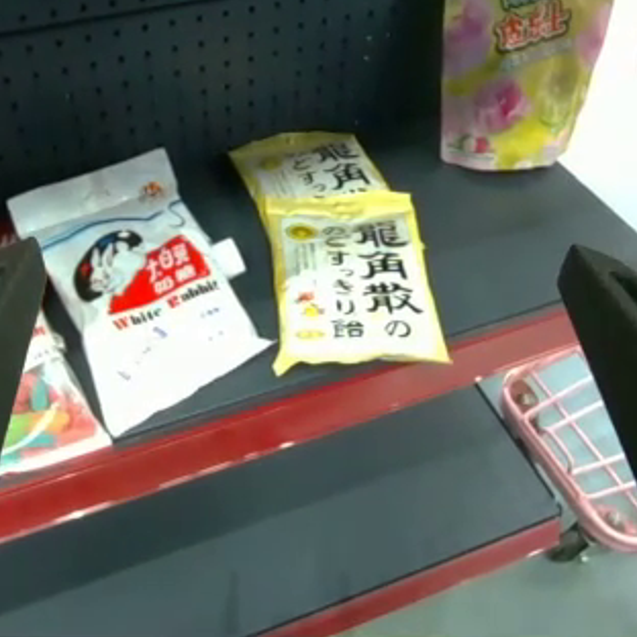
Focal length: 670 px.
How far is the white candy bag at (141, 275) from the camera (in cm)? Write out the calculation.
Actual size ≈ 12.2 cm
Endpoints: (70, 314), (206, 240)
Size in pixels = sqrt((206 - 70)^2 + (314 - 240)^2) = 155 px
Depth = focal length * actual size / size in pixels = 670 * 12.2 / 155 = 52.7 cm
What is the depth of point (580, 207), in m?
0.654
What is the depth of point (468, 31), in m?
0.617
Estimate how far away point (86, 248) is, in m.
0.530
